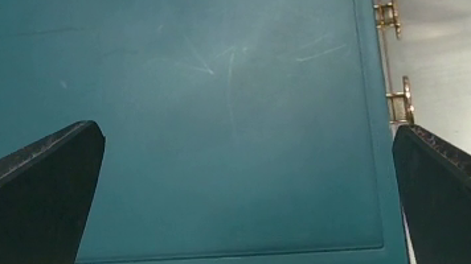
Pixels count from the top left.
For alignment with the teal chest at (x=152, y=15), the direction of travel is left.
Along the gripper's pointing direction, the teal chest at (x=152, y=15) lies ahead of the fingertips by 10.2 centimetres.
